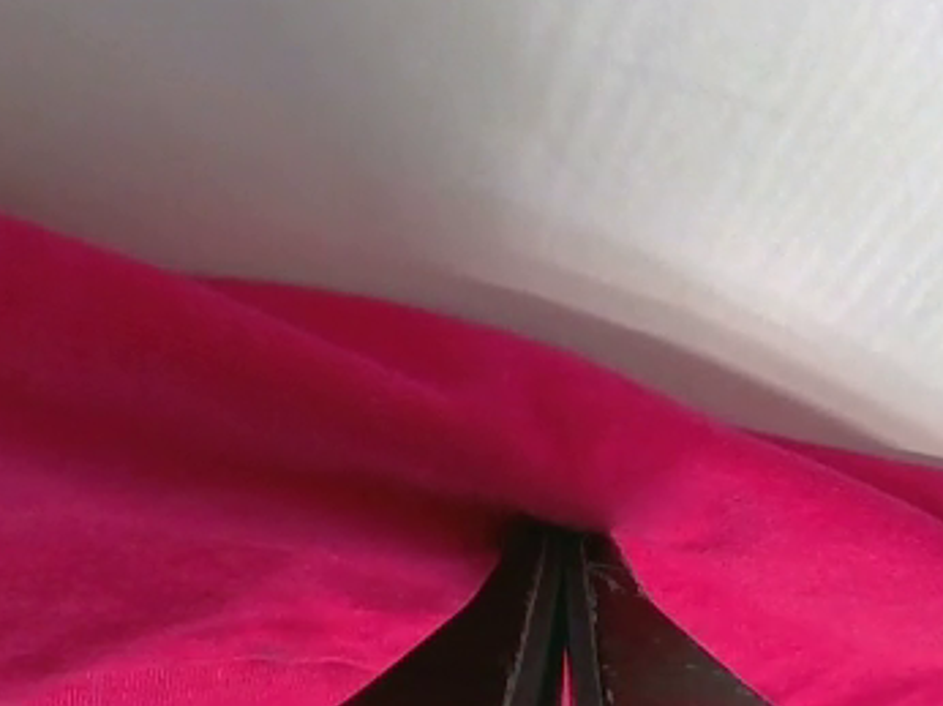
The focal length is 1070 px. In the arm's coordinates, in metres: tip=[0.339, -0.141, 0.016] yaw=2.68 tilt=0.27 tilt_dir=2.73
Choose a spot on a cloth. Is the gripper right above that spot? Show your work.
Cloth: pixel (25, 475)
Where the gripper would land: (557, 525)
Offset right in the image: about -0.060 m
Offset up in the image: about 0.033 m
Image right, in the arm's axes = (cos(yaw), sin(yaw)) = (cos(2.68), sin(2.68)) = (-0.895, 0.445)
Image up, in the arm's axes = (-sin(yaw), cos(yaw)) = (-0.445, -0.895)
Move = offset right * image right + offset up * image up = -0.060 * (-0.895, 0.445) + 0.033 * (-0.445, -0.895) = (0.039, -0.056) m
Target = tip + move = (0.339, -0.141) + (0.039, -0.056) = (0.378, -0.197) m
Length of the move = sqrt(0.039^2 + (-0.056)^2) = 0.068 m
Lined up (within 0.02 m)? 0.068 >= 0.02, so no
